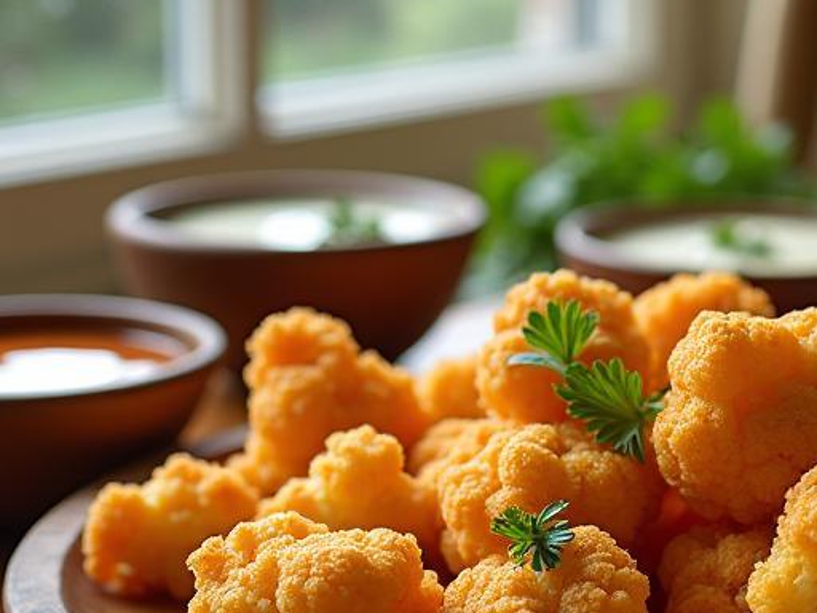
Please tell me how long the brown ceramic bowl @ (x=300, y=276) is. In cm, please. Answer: 10.6 cm
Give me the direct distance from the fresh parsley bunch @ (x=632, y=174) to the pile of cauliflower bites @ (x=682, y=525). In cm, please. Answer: 44.4 cm
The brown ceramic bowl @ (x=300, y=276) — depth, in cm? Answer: 90.0 cm
